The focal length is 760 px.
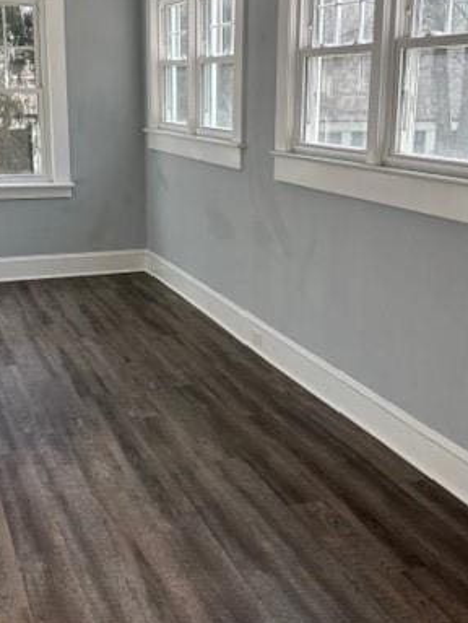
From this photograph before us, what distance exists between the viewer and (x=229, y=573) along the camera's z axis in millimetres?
2418

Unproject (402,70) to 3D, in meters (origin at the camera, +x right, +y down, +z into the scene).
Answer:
(0.67, -0.96, 3.00)

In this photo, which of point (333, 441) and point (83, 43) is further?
point (83, 43)

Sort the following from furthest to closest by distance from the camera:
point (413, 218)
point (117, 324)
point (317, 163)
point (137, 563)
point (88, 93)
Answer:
point (88, 93)
point (117, 324)
point (317, 163)
point (413, 218)
point (137, 563)

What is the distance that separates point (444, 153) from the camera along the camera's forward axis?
2862 millimetres

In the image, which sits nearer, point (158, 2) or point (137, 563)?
point (137, 563)

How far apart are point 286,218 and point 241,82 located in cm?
88

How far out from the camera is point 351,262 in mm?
3432

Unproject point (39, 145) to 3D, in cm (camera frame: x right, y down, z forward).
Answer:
(-153, -130, 588)

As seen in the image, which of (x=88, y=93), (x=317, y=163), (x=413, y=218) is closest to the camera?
(x=413, y=218)

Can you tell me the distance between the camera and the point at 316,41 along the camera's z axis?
143 inches

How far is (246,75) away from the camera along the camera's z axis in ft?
13.7

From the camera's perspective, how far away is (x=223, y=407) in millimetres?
3656

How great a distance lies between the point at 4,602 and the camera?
7.38 feet

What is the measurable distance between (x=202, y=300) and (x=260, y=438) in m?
1.99

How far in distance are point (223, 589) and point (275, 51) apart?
2670mm

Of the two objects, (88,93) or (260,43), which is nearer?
(260,43)

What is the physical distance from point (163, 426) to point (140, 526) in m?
0.81

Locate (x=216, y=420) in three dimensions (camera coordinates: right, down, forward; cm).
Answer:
(-8, 50, 352)

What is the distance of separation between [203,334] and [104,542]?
7.45 ft

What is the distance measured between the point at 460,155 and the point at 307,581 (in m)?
1.58

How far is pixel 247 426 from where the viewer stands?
3454mm

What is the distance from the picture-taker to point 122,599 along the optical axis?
2.28 meters
